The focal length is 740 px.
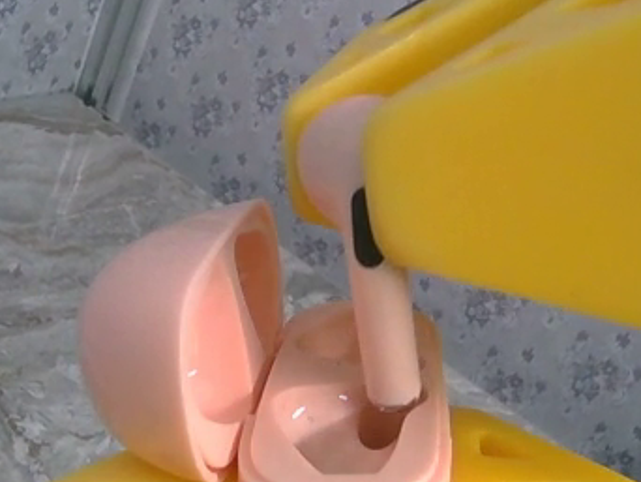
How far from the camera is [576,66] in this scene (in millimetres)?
56

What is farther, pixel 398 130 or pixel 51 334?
pixel 51 334

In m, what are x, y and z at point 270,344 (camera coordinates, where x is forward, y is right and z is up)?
(0.089, -0.006, -0.012)

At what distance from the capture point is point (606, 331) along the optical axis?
656mm

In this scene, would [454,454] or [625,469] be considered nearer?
[454,454]

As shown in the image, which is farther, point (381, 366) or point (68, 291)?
point (68, 291)

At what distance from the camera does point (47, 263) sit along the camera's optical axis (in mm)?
532

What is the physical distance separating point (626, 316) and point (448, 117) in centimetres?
2.2

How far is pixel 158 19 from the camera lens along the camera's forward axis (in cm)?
78.2

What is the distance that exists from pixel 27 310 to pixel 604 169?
0.48 m

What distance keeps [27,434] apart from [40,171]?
27.8cm

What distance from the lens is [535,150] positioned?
0.06 m

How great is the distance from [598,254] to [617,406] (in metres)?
0.67

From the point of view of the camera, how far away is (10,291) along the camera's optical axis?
493 millimetres

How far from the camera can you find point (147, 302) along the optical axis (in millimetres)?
68

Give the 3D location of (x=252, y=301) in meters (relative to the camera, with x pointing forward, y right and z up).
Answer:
(0.088, -0.008, -0.007)

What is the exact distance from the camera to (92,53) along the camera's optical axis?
793 millimetres

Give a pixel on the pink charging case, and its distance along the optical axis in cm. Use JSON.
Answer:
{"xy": [330, 481], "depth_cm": 6.6}
